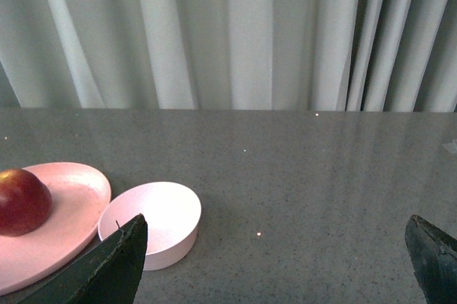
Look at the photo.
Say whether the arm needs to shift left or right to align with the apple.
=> left
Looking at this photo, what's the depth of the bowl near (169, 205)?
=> 42.5 cm
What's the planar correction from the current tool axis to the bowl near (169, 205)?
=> 12.0 cm left, 20.4 cm down
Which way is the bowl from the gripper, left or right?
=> left
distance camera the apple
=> 38.6 cm
